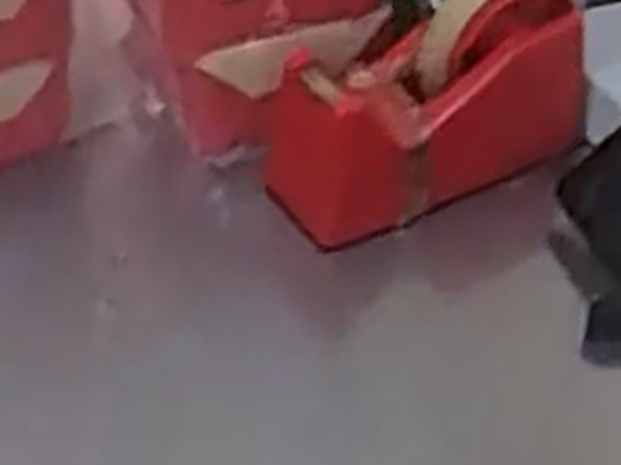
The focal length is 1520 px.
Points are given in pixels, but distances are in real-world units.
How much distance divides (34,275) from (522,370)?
0.257m

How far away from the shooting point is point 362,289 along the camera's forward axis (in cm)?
78.6

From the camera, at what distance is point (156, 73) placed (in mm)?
767

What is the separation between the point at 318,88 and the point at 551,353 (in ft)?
0.657

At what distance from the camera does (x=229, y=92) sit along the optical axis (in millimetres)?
758

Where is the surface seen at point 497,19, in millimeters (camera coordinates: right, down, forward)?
(86, -98, 705)

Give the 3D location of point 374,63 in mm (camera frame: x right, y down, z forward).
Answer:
(31, -81, 734)

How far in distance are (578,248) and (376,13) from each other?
0.150 metres

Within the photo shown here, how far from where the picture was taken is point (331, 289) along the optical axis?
0.784 metres

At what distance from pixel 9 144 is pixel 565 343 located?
0.301 metres

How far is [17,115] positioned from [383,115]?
177 mm

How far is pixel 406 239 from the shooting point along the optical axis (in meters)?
0.773

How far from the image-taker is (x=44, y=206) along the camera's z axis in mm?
768

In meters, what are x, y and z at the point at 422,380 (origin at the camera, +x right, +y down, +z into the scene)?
(0.059, 0.078, 0.799)

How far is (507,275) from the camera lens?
0.784 meters

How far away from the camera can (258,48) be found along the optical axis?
73.6cm

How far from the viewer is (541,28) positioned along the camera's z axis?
0.715m

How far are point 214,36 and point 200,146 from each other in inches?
2.77
